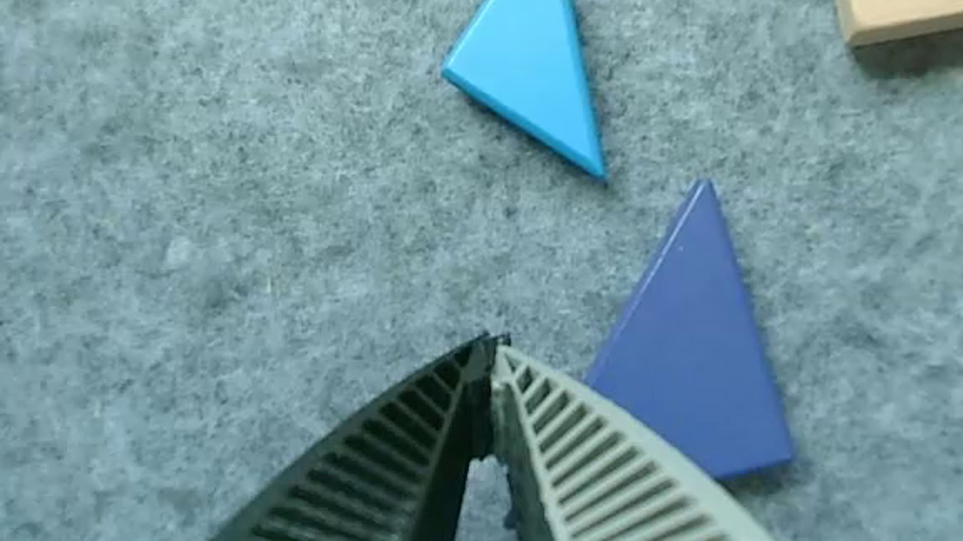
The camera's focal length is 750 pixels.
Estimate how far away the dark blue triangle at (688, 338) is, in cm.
11.7
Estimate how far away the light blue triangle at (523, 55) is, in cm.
12.8
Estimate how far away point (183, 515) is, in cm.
14.5
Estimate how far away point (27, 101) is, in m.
0.159
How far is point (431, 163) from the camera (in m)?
0.140
